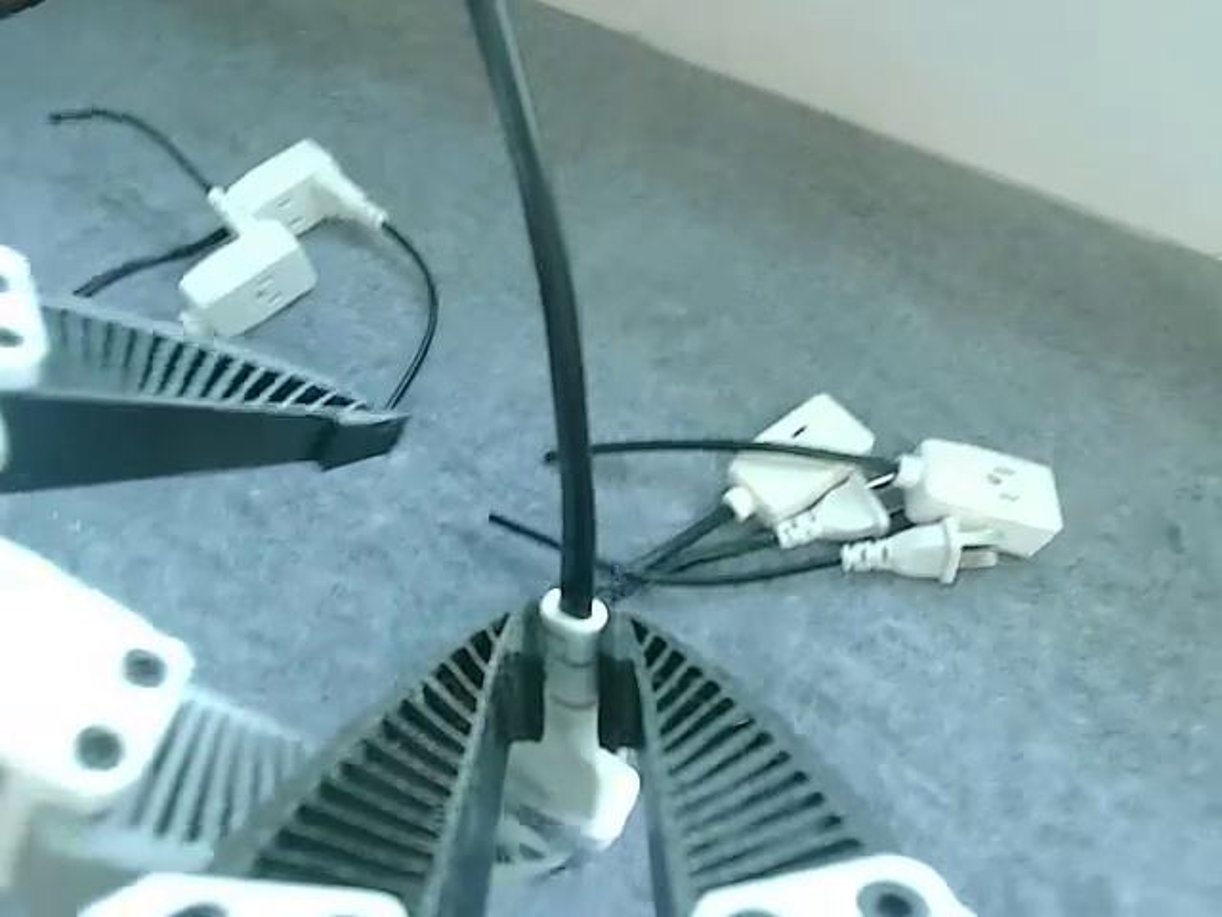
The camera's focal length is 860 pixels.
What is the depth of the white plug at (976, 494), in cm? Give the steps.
Physical size ≈ 5.6 cm
Edges: (900, 473), (1061, 519)
Apparent size = √((1061 - 900)² + (519 - 473)²) = 167 px
Distance from the camera = focal length · physical size / apparent size = 860 · 5.6 / 167 = 28.8 cm
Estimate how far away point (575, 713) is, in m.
0.119
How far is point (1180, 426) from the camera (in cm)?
34.1
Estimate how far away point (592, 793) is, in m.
0.128
